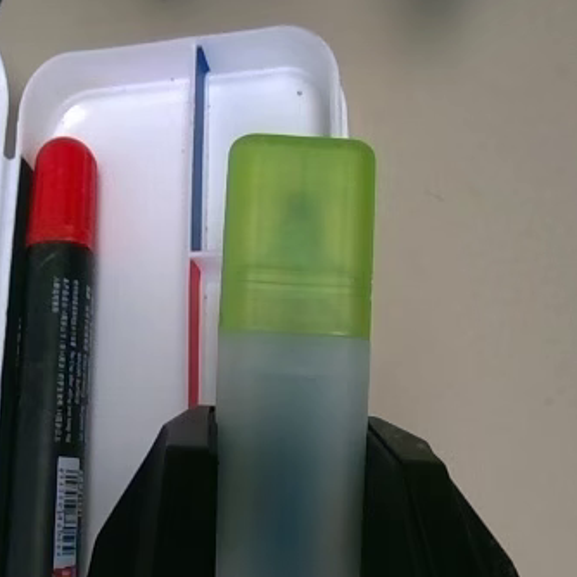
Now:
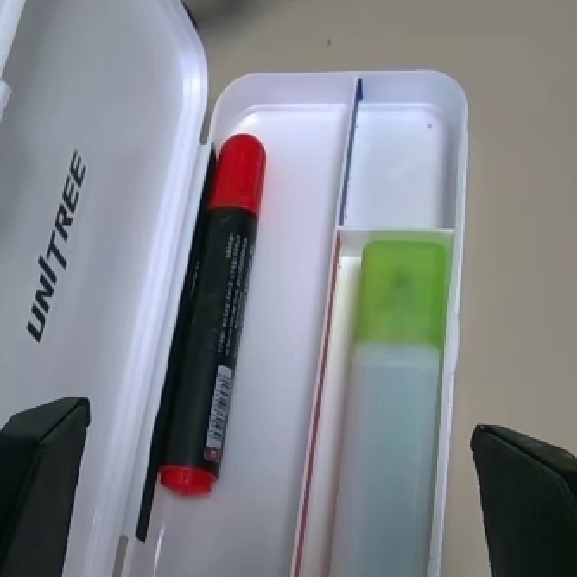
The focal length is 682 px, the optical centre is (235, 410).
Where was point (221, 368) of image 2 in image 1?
[63, 461]
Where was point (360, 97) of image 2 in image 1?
[205, 69]
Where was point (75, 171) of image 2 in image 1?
out of view
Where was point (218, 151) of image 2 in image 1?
[31, 165]
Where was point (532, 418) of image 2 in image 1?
[461, 476]
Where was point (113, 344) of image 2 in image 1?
out of view
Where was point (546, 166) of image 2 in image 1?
[447, 136]
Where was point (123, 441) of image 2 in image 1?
out of view
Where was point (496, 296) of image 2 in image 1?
[401, 317]
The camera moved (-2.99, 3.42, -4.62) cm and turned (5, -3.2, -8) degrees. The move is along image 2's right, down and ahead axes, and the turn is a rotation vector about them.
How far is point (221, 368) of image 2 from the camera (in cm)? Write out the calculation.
Same point in image 1: (63, 461)
Lens distortion: small
Without the rotation = (63, 461) rotated by (-5, 3.2, 8) degrees = (92, 498)
Shift in y = 498 - 368 = 130 px
Pixels from centre = 498 - 410 = 88 px
Depth = (focal length * move down - pixels from centre * move ahead) / shift = (682 * 3.42 - 88 * (-4.62)) / 130 = (2332.44 - (-406.56)) / 130 = 2739 / 130 = 21.1 cm
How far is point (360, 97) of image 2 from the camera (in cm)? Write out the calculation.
Same point in image 1: (205, 69)
Lens distortion: small
Without the rotation = (205, 69) rotated by (-5, 3.2, 8) degrees = (285, 142)
Shift in x = 285 - 360 = -75 px
Pixels from centre = 285 - 235 = 50 px
Depth = (focal length * move right - pixels from centre * move ahead) / shift = (682 * (-2.99) - 50 * (-4.62)) / (-75) = (-2039.18 - (-231)) / (-75) = -1808.18 / (-75) = 24.1 cm
